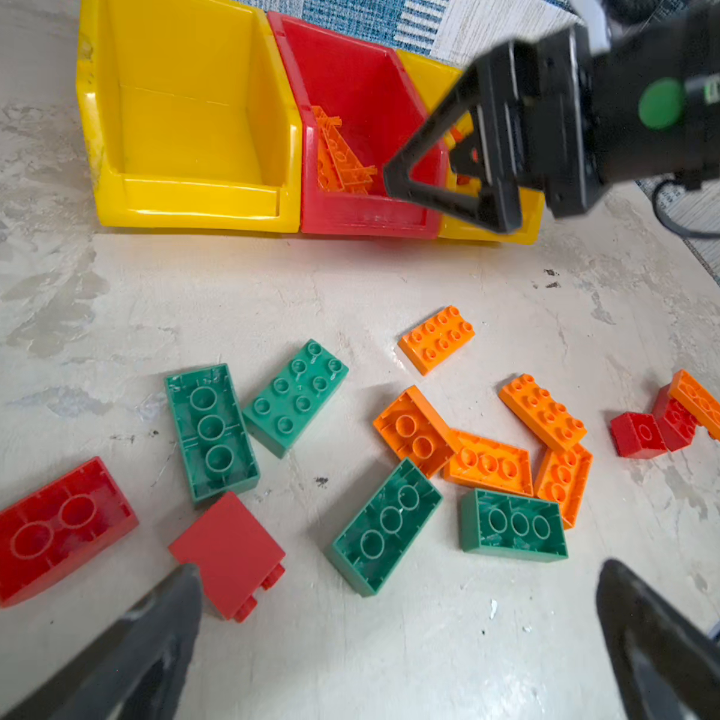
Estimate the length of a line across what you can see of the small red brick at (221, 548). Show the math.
True size ≈ 3.9 cm
Endpoints: (197, 520), (258, 590)
Size in the image = sqrt((258 - 197)^2 + (590 - 520)^2) = 93 px
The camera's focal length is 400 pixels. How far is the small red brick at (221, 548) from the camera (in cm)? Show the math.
Depth = focal length * true size / size in the image = 400 * 3.9 / 93 = 16.8 cm
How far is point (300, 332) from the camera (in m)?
0.283
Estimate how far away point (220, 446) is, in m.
0.204
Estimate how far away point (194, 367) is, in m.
0.242
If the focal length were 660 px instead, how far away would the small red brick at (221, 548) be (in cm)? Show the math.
Depth = focal length * true size / size in the image = 660 * 3.9 / 93 = 27.7 cm
